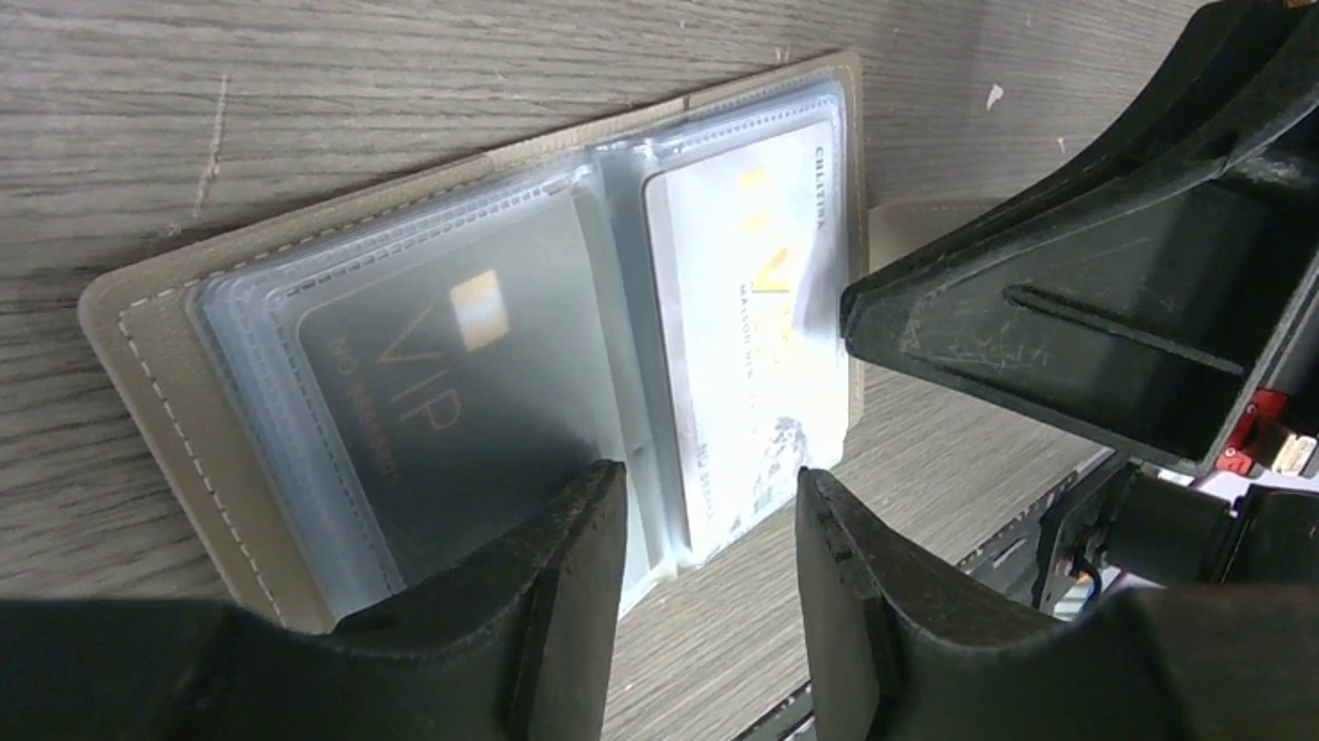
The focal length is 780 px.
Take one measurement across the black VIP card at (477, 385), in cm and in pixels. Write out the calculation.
Real size ≈ 5.0 cm
Opposite edges: (344, 443), (602, 333)
Size in the image = √((602 − 344)² + (443 − 333)²) = 280 px
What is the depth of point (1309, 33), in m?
0.146
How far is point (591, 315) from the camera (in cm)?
14.5
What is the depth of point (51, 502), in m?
0.095
